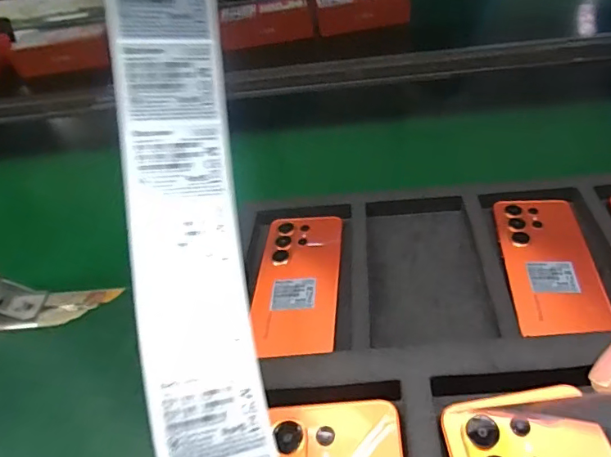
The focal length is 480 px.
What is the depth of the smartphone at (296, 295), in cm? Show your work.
Edge pixels: (301, 217), (290, 355)
Real size across the line of sight: about 13.1 cm
Size in the image = sqrt((301 - 290)^2 + (355 - 217)^2) = 138 px
Distance = focal length * real size / size in the image = 480 * 13.1 / 138 = 45.6 cm
